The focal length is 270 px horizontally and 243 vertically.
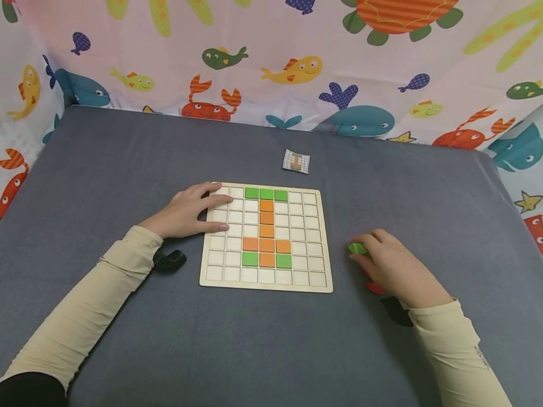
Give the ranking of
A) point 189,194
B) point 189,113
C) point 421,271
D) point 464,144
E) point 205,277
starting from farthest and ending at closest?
point 464,144
point 189,113
point 189,194
point 205,277
point 421,271

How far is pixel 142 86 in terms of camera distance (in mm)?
544

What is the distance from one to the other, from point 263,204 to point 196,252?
0.162 m

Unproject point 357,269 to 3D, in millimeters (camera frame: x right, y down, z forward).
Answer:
(146, 124, 488)

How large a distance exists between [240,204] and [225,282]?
0.163 meters

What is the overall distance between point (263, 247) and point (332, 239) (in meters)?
0.132

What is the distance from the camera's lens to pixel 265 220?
0.513m

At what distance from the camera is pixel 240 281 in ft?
1.464

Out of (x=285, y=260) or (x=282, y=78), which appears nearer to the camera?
(x=285, y=260)

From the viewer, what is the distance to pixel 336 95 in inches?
23.22

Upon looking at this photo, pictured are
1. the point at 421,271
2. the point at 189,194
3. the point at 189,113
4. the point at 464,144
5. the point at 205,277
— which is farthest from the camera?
the point at 464,144

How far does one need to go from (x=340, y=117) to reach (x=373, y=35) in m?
0.176

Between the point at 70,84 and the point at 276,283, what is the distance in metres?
0.626

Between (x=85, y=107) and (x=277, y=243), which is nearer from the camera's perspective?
(x=277, y=243)

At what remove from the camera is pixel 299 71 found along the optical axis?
540 millimetres

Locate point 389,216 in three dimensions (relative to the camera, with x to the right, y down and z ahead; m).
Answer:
(0.232, 0.028, 0.577)

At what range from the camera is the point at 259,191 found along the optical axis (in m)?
0.543

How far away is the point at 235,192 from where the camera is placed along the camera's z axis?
534mm

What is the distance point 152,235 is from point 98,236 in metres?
0.139

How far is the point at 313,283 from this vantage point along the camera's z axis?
46.8 cm

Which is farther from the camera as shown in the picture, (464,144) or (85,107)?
(464,144)

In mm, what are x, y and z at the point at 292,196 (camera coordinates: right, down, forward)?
(41, -15, 553)

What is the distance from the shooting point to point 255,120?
0.640 metres
